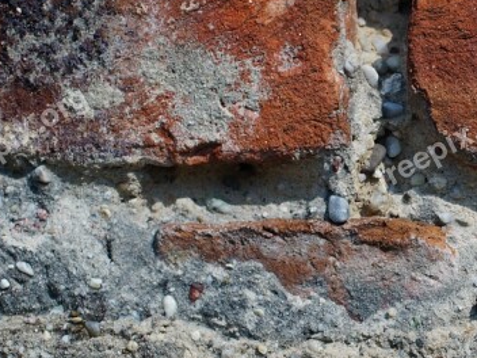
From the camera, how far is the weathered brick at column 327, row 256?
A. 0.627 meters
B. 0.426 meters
A
